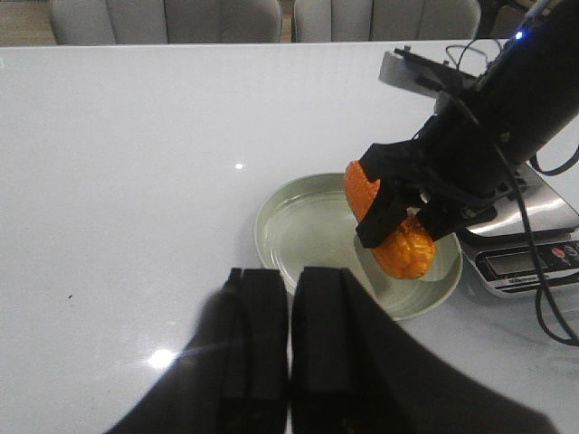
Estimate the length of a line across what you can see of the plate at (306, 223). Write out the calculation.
True span ~ 19.0 cm
Opposite edges: (263, 205), (441, 301)
Span in the image = sqrt((441 - 263)**2 + (301 - 205)**2) = 202 px
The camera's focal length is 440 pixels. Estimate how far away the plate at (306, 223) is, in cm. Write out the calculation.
Distance = focal length * true span / span in the image = 440 * 19.0 / 202 = 41.4 cm
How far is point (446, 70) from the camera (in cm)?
30.9
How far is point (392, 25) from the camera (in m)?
1.004
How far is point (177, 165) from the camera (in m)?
0.533
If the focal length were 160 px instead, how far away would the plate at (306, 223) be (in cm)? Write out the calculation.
Distance = focal length * true span / span in the image = 160 * 19.0 / 202 = 15.0 cm
